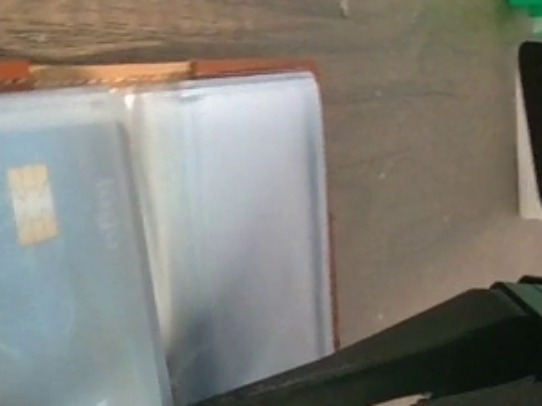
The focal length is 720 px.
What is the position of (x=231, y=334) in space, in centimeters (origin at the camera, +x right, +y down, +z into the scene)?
(-0.9, 2.9, 15.6)

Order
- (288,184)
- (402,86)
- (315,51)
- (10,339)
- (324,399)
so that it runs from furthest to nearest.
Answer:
(402,86) → (315,51) → (288,184) → (324,399) → (10,339)

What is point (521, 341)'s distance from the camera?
6.07 inches

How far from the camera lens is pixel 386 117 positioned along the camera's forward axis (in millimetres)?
256

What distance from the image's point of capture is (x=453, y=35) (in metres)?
0.32

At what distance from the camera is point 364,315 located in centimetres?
24.0

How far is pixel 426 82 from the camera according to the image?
0.29 metres

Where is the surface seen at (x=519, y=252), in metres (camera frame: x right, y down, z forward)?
(0.151, 0.030, 0.437)

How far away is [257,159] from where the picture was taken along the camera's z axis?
16.5 centimetres

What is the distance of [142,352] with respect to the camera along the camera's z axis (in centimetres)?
12.7

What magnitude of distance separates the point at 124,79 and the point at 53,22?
18mm

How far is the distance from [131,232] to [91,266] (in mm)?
12

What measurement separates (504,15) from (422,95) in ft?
0.46

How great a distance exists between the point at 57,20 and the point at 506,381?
4.65 inches

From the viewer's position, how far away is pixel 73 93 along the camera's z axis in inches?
4.63

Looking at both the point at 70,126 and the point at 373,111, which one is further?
the point at 373,111

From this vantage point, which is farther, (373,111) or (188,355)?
(373,111)

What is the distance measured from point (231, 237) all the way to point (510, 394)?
0.07 m

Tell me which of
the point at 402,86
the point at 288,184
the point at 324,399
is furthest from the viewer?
the point at 402,86

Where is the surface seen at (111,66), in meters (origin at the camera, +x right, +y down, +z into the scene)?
(-0.030, -0.025, 0.138)

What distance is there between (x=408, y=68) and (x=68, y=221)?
19.0 cm

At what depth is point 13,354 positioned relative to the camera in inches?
3.97
